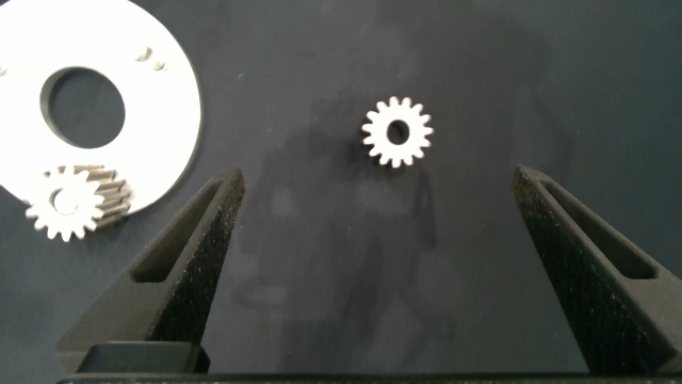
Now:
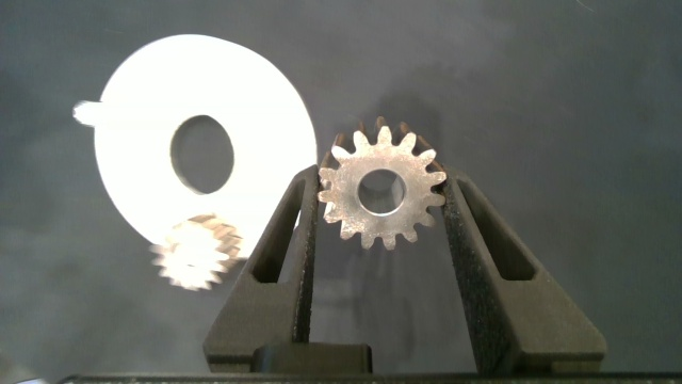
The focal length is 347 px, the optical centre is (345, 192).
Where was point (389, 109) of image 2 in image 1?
[274, 69]
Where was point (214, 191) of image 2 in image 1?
[98, 146]
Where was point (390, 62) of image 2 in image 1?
[274, 27]
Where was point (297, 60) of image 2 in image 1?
[186, 20]
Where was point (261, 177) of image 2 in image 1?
[149, 130]
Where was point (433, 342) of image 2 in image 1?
[321, 287]
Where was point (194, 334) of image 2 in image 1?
[73, 303]
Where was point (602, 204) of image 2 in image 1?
[451, 154]
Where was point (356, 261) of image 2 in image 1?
[247, 213]
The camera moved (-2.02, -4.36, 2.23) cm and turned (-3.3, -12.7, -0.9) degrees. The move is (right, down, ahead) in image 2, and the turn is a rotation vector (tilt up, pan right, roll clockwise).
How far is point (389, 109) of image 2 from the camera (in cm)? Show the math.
Same point in image 1: (274, 69)
Lens distortion: small
With the camera's turn undone = (274, 69) rotated by (3.3, 12.7, 0.9) degrees = (353, 48)
Disparity in y = 48 - 109 = -61 px
Pixels from centre = 48 - 192 = -144 px
Depth = (focal length · move down - pixels from centre · move ahead) / disparity = (347 · (-4.36) - (-144) · 2.23) / (-61) = (-1512.92 - (-321.12)) / (-61) = -1191.8 / (-61) = 19.5 cm
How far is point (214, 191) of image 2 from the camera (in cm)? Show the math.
Same point in image 1: (98, 146)
Lens distortion: small
With the camera's turn undone = (98, 146) rotated by (3.3, 12.7, 0.9) degrees = (199, 129)
Disparity in y = 129 - 191 = -62 px
Pixels from centre = 129 - 192 = -63 px
Depth = (focal length · move down - pixels from centre · move ahead) / disparity = (347 · (-4.36) - (-63) · 2.23) / (-62) = (-1512.92 - (-140.49)) / (-62) = -1372.43 / (-62) = 22.1 cm
